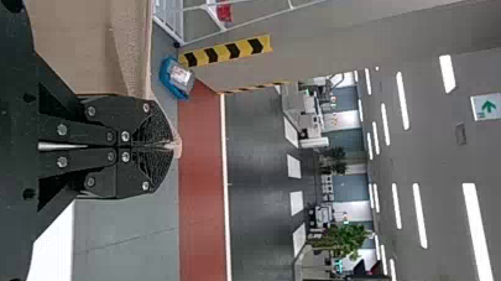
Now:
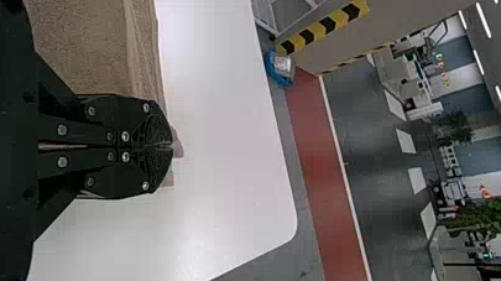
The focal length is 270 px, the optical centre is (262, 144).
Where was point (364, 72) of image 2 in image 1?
[269, 97]
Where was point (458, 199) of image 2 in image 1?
[325, 222]
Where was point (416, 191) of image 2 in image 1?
[293, 213]
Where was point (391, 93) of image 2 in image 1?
[290, 121]
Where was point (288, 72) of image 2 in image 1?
[185, 85]
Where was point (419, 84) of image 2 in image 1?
[314, 118]
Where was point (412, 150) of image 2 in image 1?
[298, 175]
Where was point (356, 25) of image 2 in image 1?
[260, 59]
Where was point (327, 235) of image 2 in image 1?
[193, 256]
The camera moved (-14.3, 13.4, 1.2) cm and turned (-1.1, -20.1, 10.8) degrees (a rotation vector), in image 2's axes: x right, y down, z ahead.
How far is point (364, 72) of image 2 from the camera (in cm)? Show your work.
Match in image 1: (269, 97)
Lens distortion: small
Without the rotation = (269, 97) rotated by (1.1, 20.1, -10.8) degrees = (358, 78)
Disparity in x = 358 − 364 = -6 px, too small to triangulate
Estimated depth ≈ 500.5 cm
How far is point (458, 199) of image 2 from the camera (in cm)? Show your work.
Match in image 1: (325, 222)
Lens distortion: small
Without the rotation = (325, 222) rotated by (1.1, 20.1, -10.8) degrees = (454, 204)
Disparity in y = 204 − 199 = 5 px, too small to triangulate
Estimated depth ≈ 757.3 cm
